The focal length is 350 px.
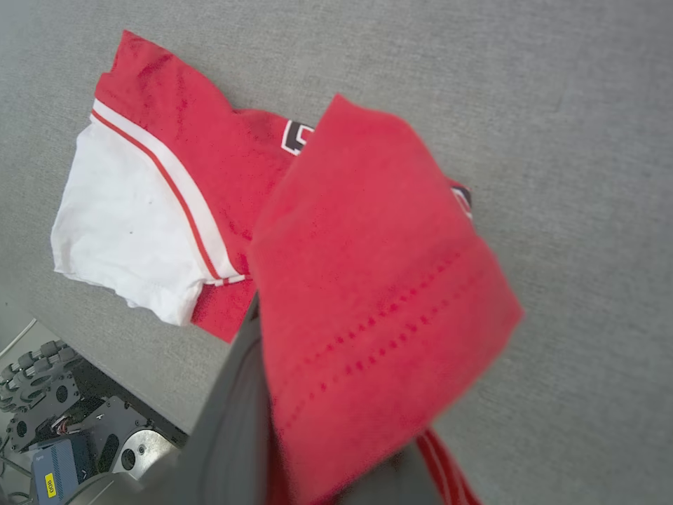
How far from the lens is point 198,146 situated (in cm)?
20.6

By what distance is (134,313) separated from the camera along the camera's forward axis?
0.236 m

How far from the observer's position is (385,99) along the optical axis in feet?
0.671

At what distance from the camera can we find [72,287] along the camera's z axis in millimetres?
256

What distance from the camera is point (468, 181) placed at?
0.617 feet

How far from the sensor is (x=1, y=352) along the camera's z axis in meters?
0.684

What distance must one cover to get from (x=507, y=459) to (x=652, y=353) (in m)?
0.080

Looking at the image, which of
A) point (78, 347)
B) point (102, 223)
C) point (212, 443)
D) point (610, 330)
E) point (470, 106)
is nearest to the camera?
point (212, 443)

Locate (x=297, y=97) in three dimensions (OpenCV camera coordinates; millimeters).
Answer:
(-25, -100, 218)

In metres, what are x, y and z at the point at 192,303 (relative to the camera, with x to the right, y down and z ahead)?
(-0.090, 0.031, 0.205)

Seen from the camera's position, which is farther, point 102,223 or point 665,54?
point 102,223

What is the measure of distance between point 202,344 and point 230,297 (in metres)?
0.041

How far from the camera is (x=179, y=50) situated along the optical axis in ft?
0.820

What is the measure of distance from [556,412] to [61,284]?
1.139 feet

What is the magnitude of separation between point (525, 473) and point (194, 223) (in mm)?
216

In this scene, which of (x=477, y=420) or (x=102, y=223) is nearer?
(x=477, y=420)

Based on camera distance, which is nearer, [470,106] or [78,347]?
[470,106]

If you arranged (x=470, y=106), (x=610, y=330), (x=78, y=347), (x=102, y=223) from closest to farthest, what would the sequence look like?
(x=610, y=330), (x=470, y=106), (x=102, y=223), (x=78, y=347)

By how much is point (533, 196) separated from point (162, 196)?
0.209 meters

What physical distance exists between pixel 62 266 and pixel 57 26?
25.5 centimetres

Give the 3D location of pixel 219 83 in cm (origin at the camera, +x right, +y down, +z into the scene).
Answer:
(-8.3, -12.1, 23.4)

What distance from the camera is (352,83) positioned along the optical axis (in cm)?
21.1

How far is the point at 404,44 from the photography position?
0.685 ft
